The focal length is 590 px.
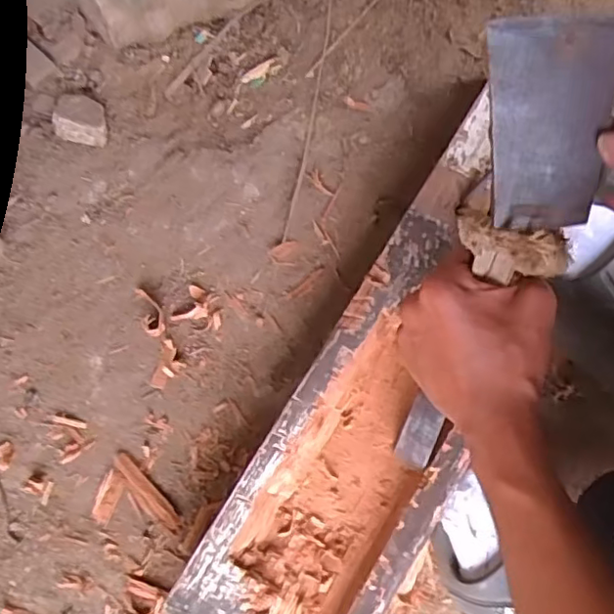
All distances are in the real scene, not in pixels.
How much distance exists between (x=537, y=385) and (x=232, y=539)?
23.3cm

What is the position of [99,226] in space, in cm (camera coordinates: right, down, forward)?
(-19.2, -7.4, 54.9)

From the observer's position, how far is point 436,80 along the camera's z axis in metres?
0.58

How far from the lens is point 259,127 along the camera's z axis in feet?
1.91

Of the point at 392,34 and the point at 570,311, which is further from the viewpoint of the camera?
the point at 392,34

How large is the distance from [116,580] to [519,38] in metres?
0.47

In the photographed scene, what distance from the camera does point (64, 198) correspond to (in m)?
0.56

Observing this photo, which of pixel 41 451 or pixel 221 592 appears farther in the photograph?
pixel 41 451

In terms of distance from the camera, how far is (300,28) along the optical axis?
2.026 feet

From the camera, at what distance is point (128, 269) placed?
0.54m

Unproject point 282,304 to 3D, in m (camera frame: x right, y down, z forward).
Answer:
(-0.022, -0.002, 0.521)

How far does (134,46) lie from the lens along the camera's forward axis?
1.985 ft

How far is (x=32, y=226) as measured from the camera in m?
0.55

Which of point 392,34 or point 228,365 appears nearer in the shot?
point 228,365

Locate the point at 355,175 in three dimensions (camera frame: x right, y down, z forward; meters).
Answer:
(0.045, -0.122, 0.552)

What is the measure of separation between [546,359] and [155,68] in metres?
0.48

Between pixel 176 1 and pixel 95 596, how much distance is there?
1.799 feet

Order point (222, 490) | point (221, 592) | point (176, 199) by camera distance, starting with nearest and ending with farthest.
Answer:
point (221, 592)
point (222, 490)
point (176, 199)

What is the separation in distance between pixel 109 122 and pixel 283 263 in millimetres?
229

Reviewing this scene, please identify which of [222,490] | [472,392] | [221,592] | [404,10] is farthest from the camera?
[404,10]

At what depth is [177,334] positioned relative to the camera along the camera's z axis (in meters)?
0.52

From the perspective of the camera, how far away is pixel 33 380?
512 mm

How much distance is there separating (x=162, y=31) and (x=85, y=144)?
0.473 feet
